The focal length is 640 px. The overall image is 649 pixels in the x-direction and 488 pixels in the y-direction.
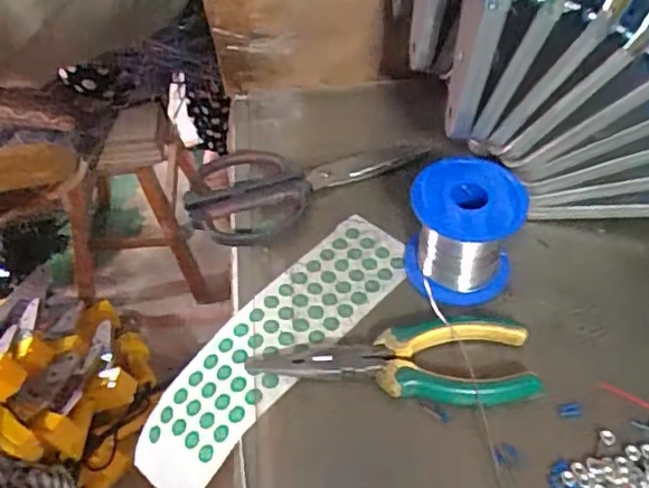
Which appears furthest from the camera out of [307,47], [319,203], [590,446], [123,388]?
[123,388]

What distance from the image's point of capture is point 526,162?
0.391m

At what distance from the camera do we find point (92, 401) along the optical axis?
1.103 metres

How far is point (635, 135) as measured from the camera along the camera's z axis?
37.2 centimetres

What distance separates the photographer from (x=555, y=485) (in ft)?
1.032

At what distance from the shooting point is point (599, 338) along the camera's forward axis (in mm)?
377

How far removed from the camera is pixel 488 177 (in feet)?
1.211

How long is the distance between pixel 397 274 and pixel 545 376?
0.108m

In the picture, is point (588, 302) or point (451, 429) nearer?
point (451, 429)

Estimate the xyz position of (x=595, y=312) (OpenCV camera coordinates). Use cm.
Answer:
(16.5, 4.2, 38.8)

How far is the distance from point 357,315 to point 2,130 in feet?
2.770

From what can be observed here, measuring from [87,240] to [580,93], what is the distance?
1217mm

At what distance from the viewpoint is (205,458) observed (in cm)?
34.4

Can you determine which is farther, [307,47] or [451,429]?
[307,47]

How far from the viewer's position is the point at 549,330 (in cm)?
37.7

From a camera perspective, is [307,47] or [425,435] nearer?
[425,435]

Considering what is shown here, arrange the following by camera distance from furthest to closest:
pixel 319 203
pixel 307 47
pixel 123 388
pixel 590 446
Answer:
pixel 123 388, pixel 307 47, pixel 319 203, pixel 590 446

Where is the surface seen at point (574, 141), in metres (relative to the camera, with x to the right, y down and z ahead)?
(0.147, -0.060, 0.375)

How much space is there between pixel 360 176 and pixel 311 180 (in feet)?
0.118

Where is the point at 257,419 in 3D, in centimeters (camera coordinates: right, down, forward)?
(-3.6, 9.6, 34.8)

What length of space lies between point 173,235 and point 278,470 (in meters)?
1.029

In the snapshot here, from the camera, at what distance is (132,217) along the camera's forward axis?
1634 millimetres

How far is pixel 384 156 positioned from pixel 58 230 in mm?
1281
